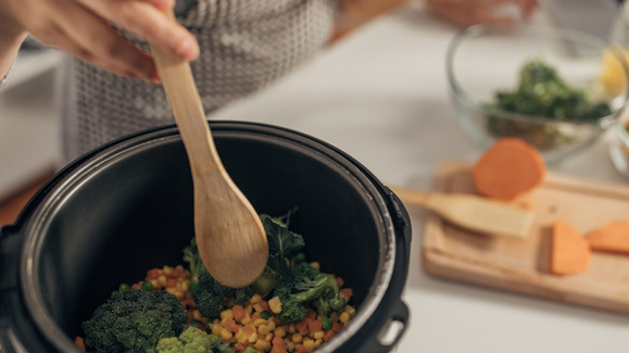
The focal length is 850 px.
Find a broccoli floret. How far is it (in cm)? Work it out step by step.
Position in the image: (272, 280)
Opposite edges: (191, 276), (335, 278)
Size in pixels = √((335 − 191)² + (278 − 276)²) = 144 px
Actual size ≈ 9.3 cm
Depth = focal length × actual size / size in pixels = 850 × 9.3 / 144 = 54.9 cm
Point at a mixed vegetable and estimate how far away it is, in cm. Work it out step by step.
Position in the image: (221, 315)
Opposite edges: (77, 343), (351, 291)
Size in pixels = √((351 − 77)² + (343 − 291)²) = 279 px
Actual size ≈ 17.6 cm
Depth = focal length × actual size / size in pixels = 850 × 17.6 / 279 = 53.6 cm
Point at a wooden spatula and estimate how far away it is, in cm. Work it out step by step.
Position in the image: (212, 187)
Opposite edges: (171, 15), (247, 285)
Size in pixels = √((247 − 171)² + (285 − 15)²) = 280 px
Actual size ≈ 17.0 cm
Depth = focal length × actual size / size in pixels = 850 × 17.0 / 280 = 51.6 cm
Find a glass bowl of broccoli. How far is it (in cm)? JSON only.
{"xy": [537, 87], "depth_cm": 79.7}
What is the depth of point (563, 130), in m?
0.755
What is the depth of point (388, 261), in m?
0.453
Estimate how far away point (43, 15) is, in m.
0.522
